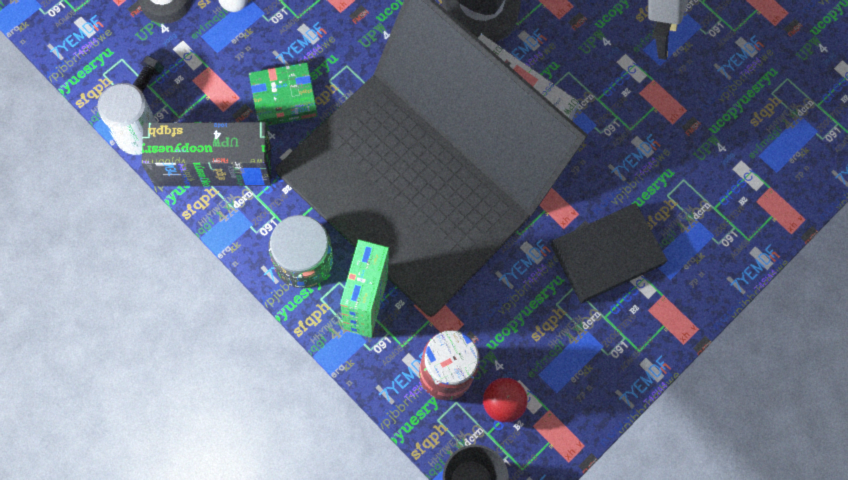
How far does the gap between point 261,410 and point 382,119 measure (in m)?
1.034

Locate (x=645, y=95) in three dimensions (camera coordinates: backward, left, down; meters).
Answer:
(-1.784, -0.342, -0.223)

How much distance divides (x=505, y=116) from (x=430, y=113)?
146 mm

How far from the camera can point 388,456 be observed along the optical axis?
2.541m

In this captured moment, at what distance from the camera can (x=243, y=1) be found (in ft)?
5.791

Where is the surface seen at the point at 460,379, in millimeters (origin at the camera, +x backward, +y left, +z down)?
(-1510, -48, 183)

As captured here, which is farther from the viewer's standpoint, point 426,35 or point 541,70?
point 541,70

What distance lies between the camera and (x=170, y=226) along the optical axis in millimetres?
2665

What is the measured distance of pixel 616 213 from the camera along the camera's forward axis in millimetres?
1699

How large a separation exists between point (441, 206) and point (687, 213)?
1.217ft

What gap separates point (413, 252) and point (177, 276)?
1.095m

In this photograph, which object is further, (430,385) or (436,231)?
(436,231)

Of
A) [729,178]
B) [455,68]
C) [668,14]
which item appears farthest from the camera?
[729,178]

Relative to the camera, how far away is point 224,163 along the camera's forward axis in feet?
5.315

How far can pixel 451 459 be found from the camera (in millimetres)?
1549

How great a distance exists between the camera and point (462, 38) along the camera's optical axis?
159.5cm

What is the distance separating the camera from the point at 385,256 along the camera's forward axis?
59.64 inches

